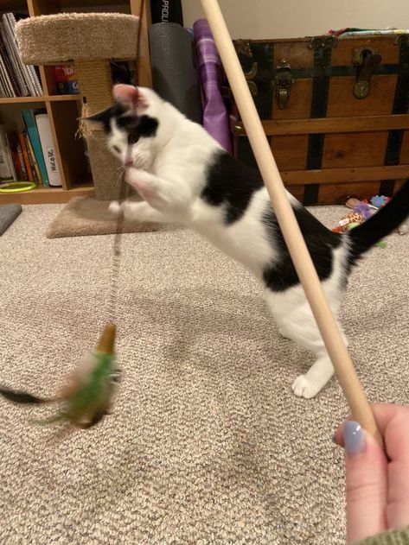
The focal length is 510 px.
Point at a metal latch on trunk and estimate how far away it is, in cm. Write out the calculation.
Position in the image: (365, 69)
Endpoints: (360, 98), (368, 47)
Size in pixels = √((368 − 360)² + (98 − 47)²) = 52 px
Physical size ≈ 15.0 cm
Distance = focal length × physical size / size in pixels = 510 × 15.0 / 52 = 147.1 cm
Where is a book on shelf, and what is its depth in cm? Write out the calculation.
Position in the image: (35, 143)
Endpoints: (26, 110), (47, 186)
Size in pixels = √((47 − 26)² + (186 − 110)²) = 79 px
Physical size ≈ 28.3 cm
Distance = focal length × physical size / size in pixels = 510 × 28.3 / 79 = 182.7 cm
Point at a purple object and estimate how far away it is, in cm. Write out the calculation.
Position in the image: (212, 85)
Endpoints: (200, 19), (229, 152)
Size in pixels = √((229 − 200)² + (152 − 19)²) = 136 px
Physical size ≈ 44.4 cm
Distance = focal length × physical size / size in pixels = 510 × 44.4 / 136 = 166.5 cm
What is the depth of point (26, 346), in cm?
107.5
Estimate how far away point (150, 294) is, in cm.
124.0
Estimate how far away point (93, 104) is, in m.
1.521
